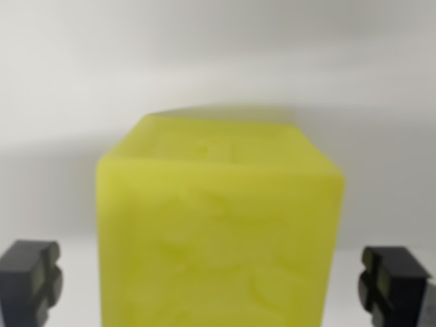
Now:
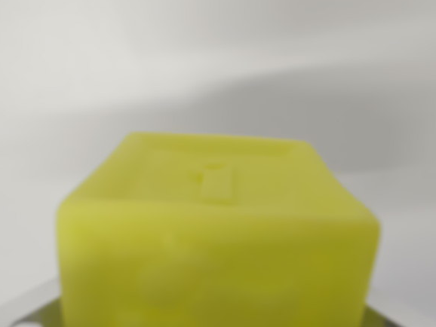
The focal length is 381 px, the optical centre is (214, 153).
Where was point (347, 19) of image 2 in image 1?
[427, 7]
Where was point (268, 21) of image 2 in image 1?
[298, 10]
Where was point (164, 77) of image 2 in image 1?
[132, 99]
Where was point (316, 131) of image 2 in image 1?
[370, 182]
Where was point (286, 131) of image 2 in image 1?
hidden
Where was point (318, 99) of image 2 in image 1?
[375, 133]
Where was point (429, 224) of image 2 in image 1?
out of view
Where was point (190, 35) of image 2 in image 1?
[172, 33]
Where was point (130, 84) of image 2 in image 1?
[77, 110]
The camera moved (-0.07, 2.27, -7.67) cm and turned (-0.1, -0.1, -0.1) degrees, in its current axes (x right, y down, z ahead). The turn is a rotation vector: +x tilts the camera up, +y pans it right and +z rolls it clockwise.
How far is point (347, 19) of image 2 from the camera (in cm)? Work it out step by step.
Same point in image 1: (427, 7)
Lens distortion: small
Corrected for the turn = (427, 7) rotated by (0.1, 0.1, 0.1) degrees = (428, 6)
Disparity in x = 428 − 347 = 81 px
Pixels from centre = 428 − 214 = 214 px
Depth = (focal length × move right − pixels from centre × move ahead) ÷ disparity = (381 × (-0.07) − 214 × (-7.67)) ÷ 81 = (-26.67 − (-1641.38)) ÷ 81 = 1614.71 ÷ 81 = 19.9 cm
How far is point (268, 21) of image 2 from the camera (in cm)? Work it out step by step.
Same point in image 1: (298, 10)
Lens distortion: small
Corrected for the turn = (298, 10) rotated by (0.1, 0.1, 0.1) degrees = (299, 9)
Disparity in x = 299 − 268 = 31 px
Pixels from centre = 299 − 214 = 85 px
Depth = (focal length × move right − pixels from centre × move ahead) ÷ disparity = (381 × (-0.07) − 85 × (-7.67)) ÷ 31 = (-26.67 − (-651.95)) ÷ 31 = 625.28 ÷ 31 = 20.2 cm
